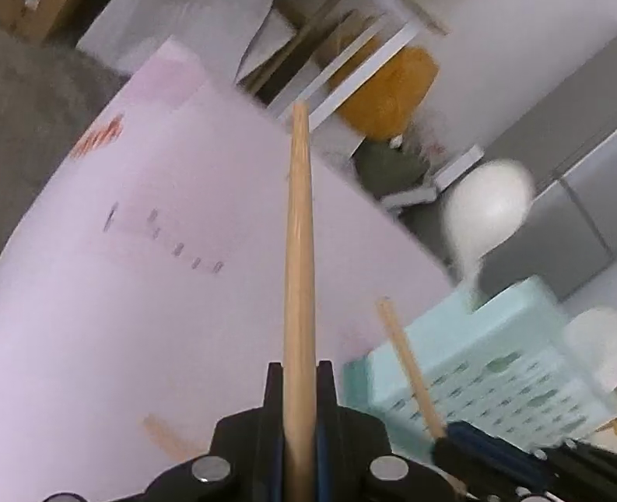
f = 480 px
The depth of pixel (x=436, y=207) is 89.9 in.
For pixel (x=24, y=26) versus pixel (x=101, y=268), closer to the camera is pixel (x=101, y=268).
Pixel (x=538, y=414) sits 11.7 in from the camera.
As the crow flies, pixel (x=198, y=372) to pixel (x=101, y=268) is 2.9 in.
